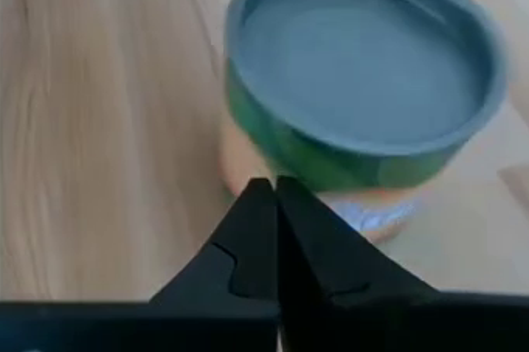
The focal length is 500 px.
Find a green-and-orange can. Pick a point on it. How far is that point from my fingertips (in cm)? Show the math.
Where the fingertips would meet: at (261, 204), depth ≈ 10.9 cm
Green-and-orange can: at (368, 81), depth ≈ 12.0 cm
Ahead = object depth - fingertip depth = 12.0 - 10.9 = 1.1 cm
Right of the fingertips ≈ 2.7 cm
Down from the fingertips ≈ -2.8 cm
Distance = √(ahead² + right² + down²) = √(1.1² + 2.7² + (-2.8)²) = 4.0 cm
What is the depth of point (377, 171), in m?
0.11
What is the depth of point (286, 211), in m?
0.09
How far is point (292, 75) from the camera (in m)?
0.12
